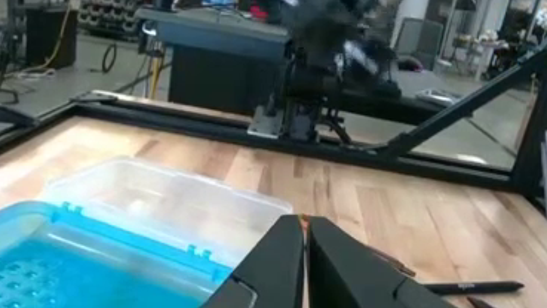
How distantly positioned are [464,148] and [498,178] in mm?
101

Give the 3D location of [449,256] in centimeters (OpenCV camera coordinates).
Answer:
(19.5, 11.4, 53.6)

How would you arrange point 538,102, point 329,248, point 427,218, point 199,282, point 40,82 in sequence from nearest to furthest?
point 329,248 < point 199,282 < point 427,218 < point 538,102 < point 40,82

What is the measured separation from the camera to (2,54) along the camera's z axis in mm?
3655

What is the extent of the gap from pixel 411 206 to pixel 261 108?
31.7cm

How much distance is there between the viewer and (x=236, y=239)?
0.430 m

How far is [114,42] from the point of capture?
481.7cm

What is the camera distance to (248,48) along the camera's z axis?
1.135 metres

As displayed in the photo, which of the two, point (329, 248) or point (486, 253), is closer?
point (329, 248)

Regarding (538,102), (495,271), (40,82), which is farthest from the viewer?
(40,82)

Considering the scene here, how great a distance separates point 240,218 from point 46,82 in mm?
3828

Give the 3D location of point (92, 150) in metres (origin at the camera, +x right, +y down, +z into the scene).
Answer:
(-0.247, -0.005, 0.647)

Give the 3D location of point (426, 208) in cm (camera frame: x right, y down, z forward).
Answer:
(20.3, 7.2, 64.5)

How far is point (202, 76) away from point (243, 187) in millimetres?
921

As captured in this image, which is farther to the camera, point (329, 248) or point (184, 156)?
point (184, 156)

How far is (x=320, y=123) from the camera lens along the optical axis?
0.812 meters

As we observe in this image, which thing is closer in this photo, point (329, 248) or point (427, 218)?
point (329, 248)

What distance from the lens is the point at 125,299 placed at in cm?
34.1

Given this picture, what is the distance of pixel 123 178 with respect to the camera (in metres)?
0.477

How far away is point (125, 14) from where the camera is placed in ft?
16.341

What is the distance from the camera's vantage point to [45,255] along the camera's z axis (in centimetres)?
37.3

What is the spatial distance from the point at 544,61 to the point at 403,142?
0.245 meters

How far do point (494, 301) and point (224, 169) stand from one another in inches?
14.26
